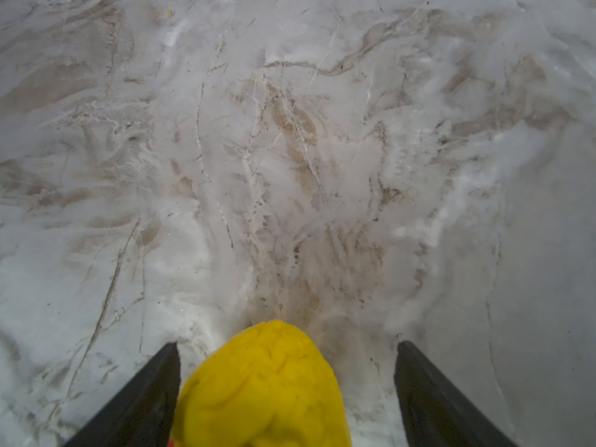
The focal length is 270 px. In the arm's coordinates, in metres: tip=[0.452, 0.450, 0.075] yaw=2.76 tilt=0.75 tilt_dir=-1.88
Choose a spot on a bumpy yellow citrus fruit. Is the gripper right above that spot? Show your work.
Bumpy yellow citrus fruit: pixel (263, 385)
Where the gripper would land: (286, 353)
Error right in the image ≈ -0.007 m
Error up in the image ≈ -0.008 m
Image right, in the arm's axes = (cos(yaw), sin(yaw)) = (cos(2.76), sin(2.76)) = (-0.928, 0.372)
Image up, in the arm's axes = (-sin(yaw), cos(yaw)) = (-0.372, -0.928)
Move = error right × image right + error up × image up = -0.007 × (-0.928, 0.372) + (-0.008) × (-0.372, -0.928) = (0.009, 0.005) m
New position = tip + move = (0.452, 0.450) + (0.009, 0.005) = (0.461, 0.455) m
Length of the move = √(0.009² + 0.005²) = 0.010 m
Lined up (within 0.02 m)? 0.010 < 0.02, so yes
